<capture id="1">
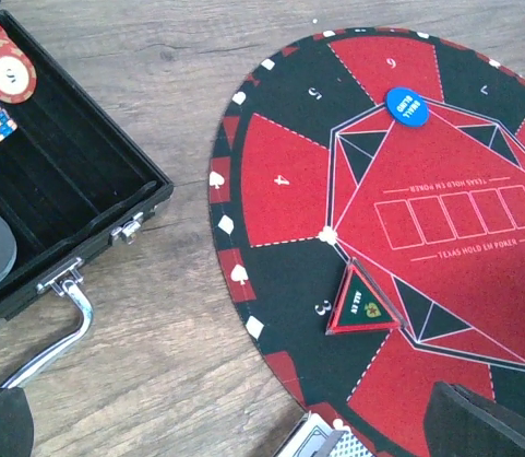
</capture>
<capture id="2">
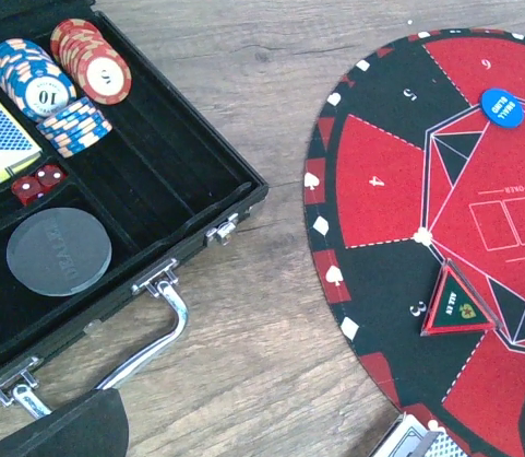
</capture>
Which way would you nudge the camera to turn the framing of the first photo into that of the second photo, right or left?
left
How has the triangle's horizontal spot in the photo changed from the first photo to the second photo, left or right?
right
